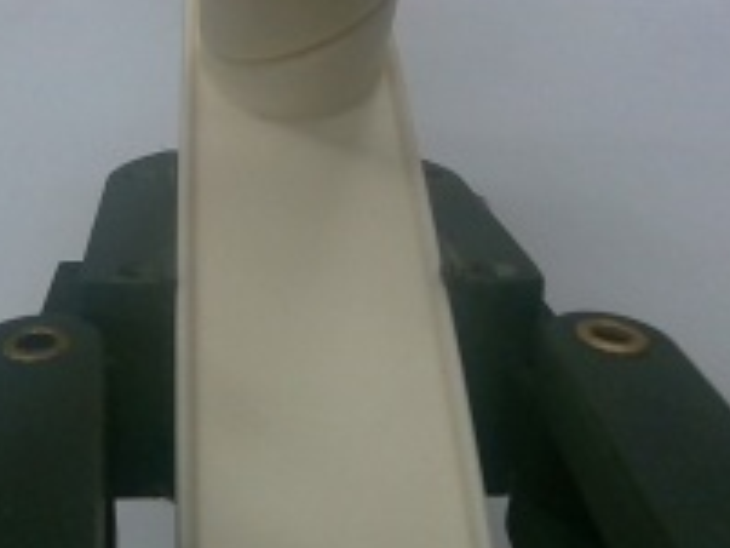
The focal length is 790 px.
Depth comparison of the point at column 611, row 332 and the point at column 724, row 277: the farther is the point at column 724, row 277.
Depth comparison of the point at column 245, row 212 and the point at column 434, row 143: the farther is the point at column 434, row 143.
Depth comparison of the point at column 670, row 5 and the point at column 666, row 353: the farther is the point at column 670, row 5.
